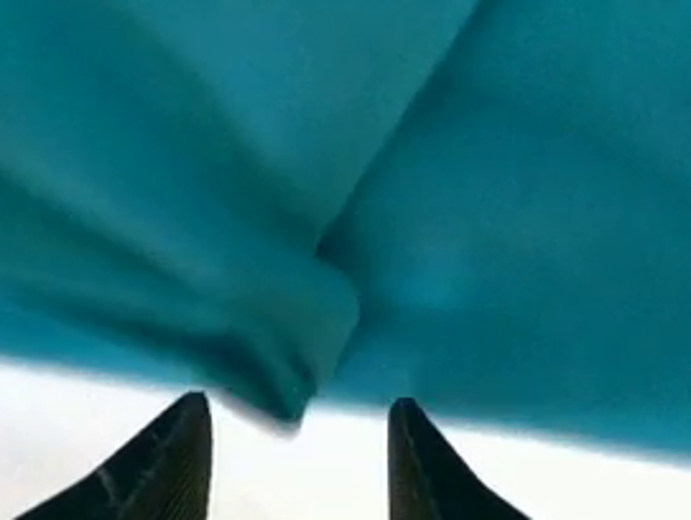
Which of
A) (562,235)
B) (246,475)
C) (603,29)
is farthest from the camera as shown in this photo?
(246,475)

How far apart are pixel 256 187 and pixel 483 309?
0.126 feet

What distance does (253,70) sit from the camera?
5.02 inches

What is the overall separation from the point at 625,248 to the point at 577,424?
0.109 ft

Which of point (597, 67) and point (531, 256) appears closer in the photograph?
point (597, 67)

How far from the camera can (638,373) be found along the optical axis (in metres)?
0.146

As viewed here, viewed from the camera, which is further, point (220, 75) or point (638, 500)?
point (638, 500)

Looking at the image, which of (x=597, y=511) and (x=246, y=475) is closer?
(x=597, y=511)

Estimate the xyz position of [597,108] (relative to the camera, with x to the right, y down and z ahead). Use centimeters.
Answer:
(3.1, -1.8, 12.3)

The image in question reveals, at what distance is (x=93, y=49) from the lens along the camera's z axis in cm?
13.2

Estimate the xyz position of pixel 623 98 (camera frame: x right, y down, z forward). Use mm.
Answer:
(33, -19, 121)

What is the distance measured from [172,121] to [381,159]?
29 mm

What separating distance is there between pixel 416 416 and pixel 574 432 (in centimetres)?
3.5

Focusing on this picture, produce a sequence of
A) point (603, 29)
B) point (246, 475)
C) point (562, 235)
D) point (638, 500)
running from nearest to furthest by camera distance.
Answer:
point (603, 29), point (562, 235), point (638, 500), point (246, 475)

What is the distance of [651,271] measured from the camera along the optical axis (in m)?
0.136

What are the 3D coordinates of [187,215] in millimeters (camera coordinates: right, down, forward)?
(-22, -6, 138)

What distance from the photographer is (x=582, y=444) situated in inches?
6.30

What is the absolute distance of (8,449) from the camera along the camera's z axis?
0.235 meters

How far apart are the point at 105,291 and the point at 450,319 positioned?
0.052m

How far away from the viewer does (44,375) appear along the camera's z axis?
0.210 metres

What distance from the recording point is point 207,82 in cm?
13.1

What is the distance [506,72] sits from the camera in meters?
0.124

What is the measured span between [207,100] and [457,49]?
34 mm
